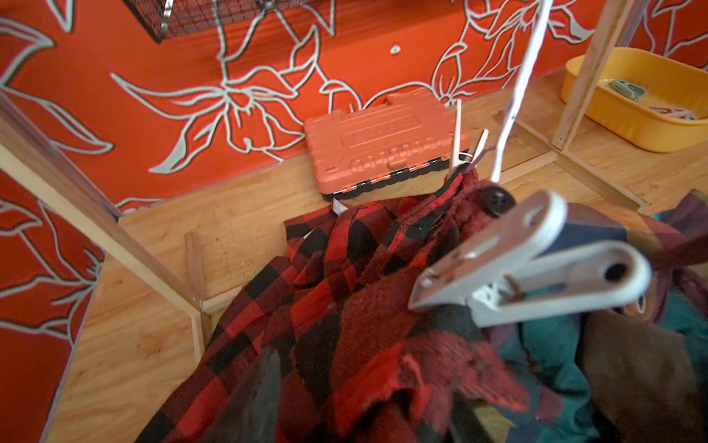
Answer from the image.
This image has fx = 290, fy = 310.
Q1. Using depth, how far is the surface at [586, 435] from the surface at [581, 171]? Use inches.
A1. approx. 16.1 in

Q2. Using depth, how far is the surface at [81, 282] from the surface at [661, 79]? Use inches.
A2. approx. 43.1 in

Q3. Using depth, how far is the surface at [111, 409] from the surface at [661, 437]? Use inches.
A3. approx. 18.7 in

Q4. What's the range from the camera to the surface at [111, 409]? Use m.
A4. approx. 0.340 m

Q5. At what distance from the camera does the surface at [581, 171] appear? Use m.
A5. approx. 0.445 m

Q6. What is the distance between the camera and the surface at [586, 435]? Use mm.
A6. approx. 163 mm

